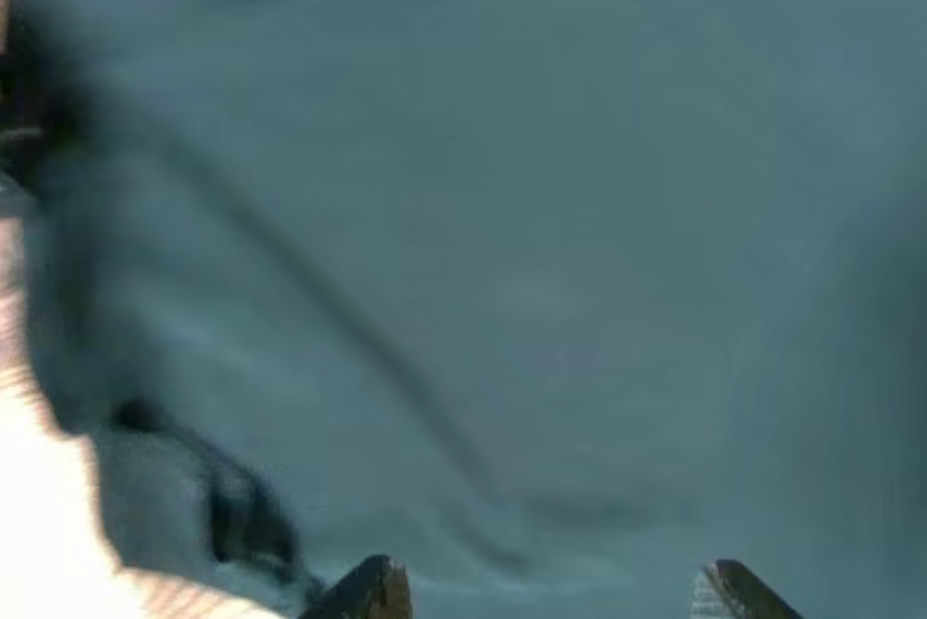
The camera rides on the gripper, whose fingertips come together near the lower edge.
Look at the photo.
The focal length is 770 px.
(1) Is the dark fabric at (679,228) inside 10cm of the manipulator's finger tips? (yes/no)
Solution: No.
